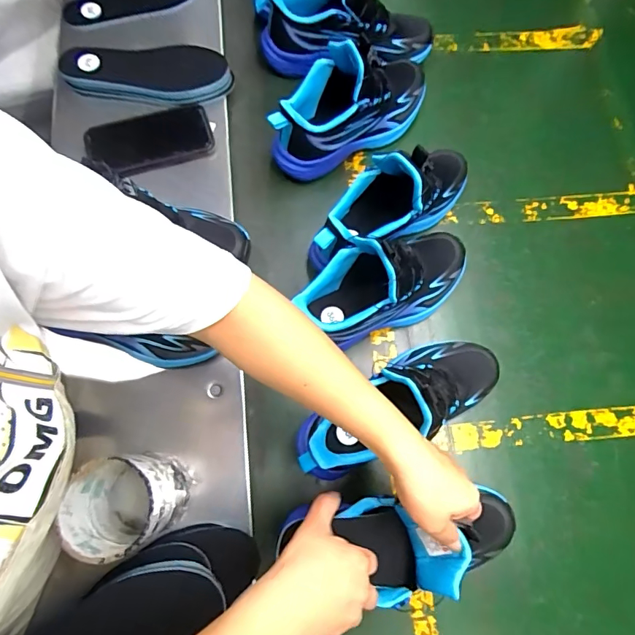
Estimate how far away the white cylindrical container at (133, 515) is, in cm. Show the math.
Edge pixels: (59, 509), (186, 509)
Physical size across the view ~ 12.3 cm
Size in pixels = 186 - 59 = 127 px
Focal length ~ 450 px
Depth = focal length * physical size / size in pixels = 450 * 12.3 / 127 = 43.6 cm
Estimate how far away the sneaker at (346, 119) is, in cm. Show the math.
Edge pixels: (398, 61), (295, 180)
Physical size across the view ~ 20.9 cm
Size in pixels = sqrt((398 - 295)**2 + (180 - 61)**2) = 157 px
Depth = focal length * physical size / size in pixels = 450 * 20.9 / 157 = 59.9 cm
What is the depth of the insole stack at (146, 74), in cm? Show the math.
Edge pixels: (58, 74), (233, 74)
Physical size across the view ~ 24.2 cm
Size in pixels = 233 - 58 = 175 px
Depth = focal length * physical size / size in pixels = 450 * 24.2 / 175 = 62.2 cm
